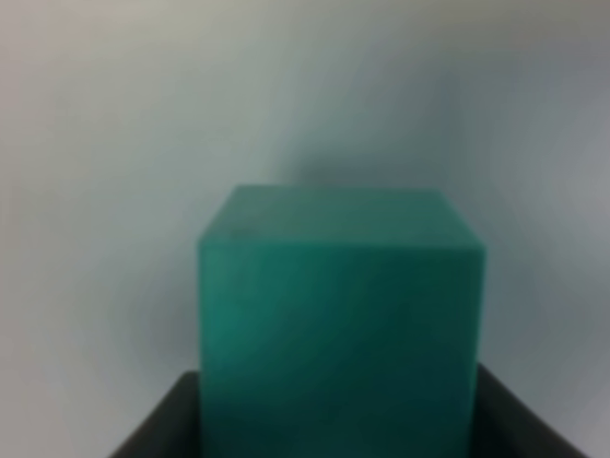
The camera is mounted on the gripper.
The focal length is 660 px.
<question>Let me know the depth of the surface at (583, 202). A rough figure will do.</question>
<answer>20 centimetres</answer>
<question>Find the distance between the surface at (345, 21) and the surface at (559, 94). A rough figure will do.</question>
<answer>6 centimetres</answer>
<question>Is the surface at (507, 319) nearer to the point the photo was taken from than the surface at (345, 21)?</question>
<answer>no</answer>
